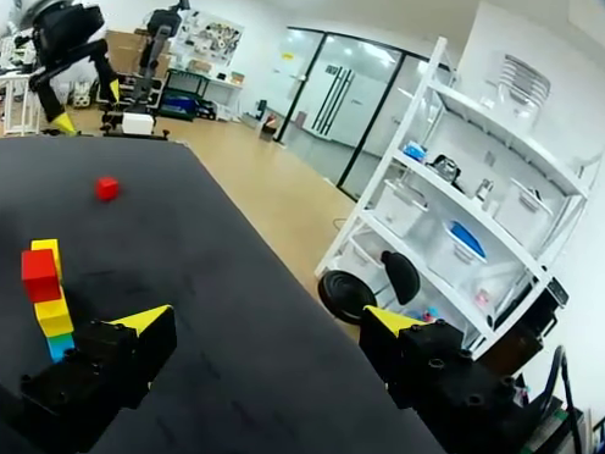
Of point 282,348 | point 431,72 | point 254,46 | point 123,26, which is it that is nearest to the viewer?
point 282,348

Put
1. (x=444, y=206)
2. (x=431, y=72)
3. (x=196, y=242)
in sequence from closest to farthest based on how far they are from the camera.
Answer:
(x=196, y=242) → (x=431, y=72) → (x=444, y=206)

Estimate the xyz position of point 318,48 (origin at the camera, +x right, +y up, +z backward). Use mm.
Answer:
(355, 2972, -3559)

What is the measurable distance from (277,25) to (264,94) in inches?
57.60

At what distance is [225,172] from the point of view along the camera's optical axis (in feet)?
8.30

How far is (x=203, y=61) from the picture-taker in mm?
3263

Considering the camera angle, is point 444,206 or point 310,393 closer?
point 310,393

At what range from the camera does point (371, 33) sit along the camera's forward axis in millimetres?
2890

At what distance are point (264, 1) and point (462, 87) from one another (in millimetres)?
3794

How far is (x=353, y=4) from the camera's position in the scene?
8.549 feet

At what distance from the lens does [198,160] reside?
0.66 metres

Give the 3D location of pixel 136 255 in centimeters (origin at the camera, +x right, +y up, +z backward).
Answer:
(-23.7, -4.4, -31.4)

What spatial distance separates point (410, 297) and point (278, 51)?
4819mm

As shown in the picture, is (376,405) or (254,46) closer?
(376,405)

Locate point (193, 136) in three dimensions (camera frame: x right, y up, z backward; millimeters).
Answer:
(-1414, 1197, -3018)

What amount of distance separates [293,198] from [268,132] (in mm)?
2095

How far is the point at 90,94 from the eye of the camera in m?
2.43

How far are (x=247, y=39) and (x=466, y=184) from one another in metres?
4.10

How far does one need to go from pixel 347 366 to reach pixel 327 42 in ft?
14.82

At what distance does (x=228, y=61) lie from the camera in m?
3.59

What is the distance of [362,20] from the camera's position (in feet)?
9.31

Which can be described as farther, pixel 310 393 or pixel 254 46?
pixel 254 46

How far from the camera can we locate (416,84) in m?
2.75
